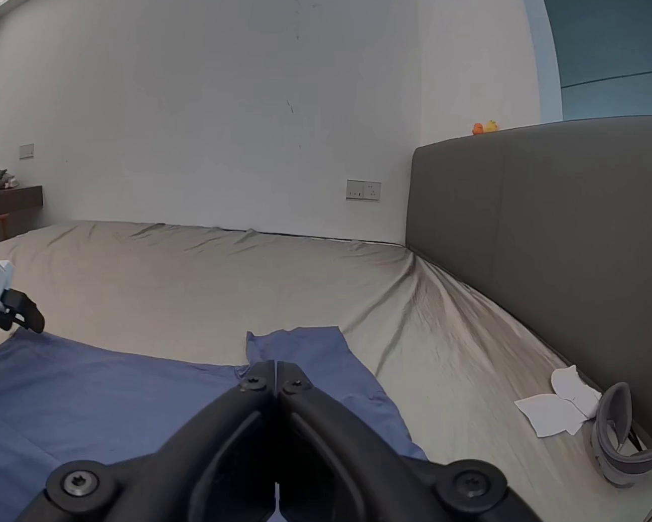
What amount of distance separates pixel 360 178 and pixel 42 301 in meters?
1.39

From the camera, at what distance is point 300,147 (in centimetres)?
132.7

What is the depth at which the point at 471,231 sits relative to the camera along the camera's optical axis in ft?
2.88

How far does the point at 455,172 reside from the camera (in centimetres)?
96.6

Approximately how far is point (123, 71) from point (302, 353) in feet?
5.59

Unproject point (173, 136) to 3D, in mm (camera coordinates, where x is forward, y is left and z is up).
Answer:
(1222, 764, 641)

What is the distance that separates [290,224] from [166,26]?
4.371ft

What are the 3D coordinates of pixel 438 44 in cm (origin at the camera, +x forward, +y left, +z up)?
(104.8, -58.7, 100.2)

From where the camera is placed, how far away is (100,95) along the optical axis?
1.07m

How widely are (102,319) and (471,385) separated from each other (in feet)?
2.33

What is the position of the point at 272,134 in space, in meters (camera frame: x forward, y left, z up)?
(1.291, 0.248, 0.621)

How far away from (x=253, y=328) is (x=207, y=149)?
1.10 meters

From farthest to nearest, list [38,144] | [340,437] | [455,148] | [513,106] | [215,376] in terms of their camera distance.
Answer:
[38,144] > [455,148] > [513,106] > [215,376] > [340,437]

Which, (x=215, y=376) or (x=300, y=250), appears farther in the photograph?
(x=300, y=250)

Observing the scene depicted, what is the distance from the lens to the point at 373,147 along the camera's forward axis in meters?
1.36

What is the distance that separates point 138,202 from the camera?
4.250 feet

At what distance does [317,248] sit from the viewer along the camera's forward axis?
3.966 ft

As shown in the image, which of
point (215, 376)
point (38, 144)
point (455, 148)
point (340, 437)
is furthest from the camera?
point (38, 144)

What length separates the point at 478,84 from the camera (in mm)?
843

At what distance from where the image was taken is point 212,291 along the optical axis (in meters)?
0.68

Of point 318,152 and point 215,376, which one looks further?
point 318,152

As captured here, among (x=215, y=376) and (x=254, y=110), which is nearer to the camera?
(x=215, y=376)

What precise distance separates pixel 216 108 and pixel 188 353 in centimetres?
124.7
